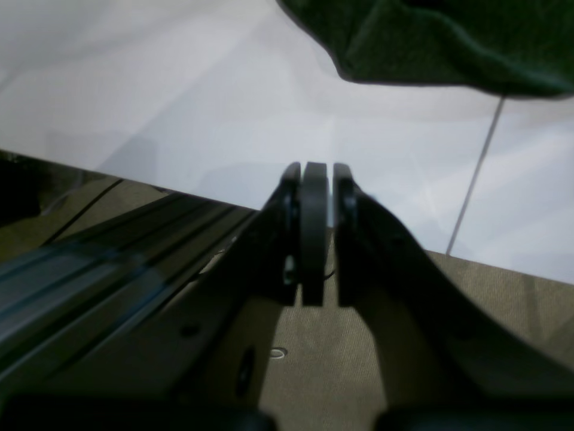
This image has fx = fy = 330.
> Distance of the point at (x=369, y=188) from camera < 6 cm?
nope
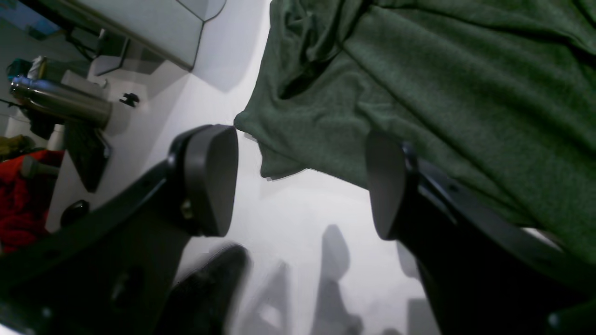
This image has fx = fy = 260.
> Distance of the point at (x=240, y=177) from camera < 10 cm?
nope
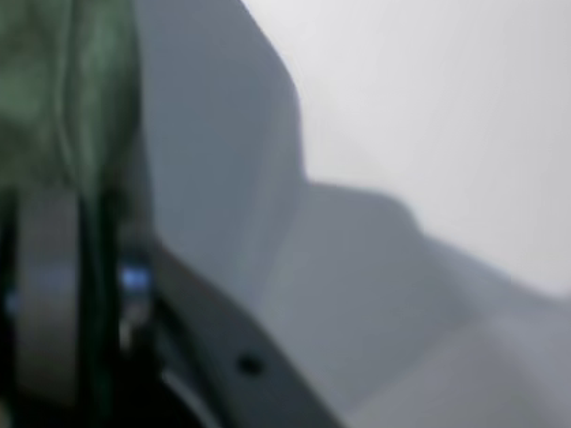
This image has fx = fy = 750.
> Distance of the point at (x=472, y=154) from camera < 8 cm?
nope
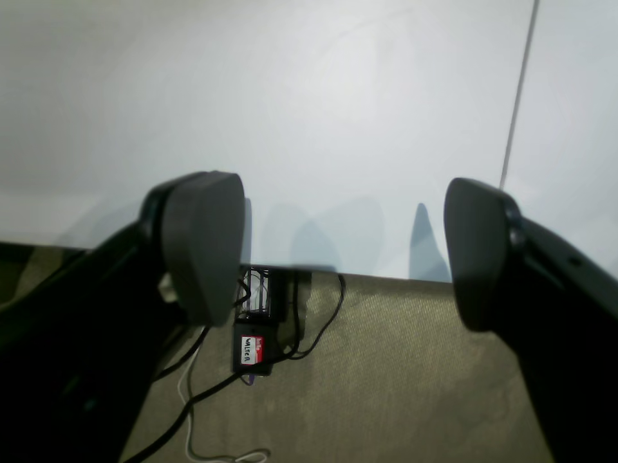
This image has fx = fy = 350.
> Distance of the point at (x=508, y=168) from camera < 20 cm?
yep
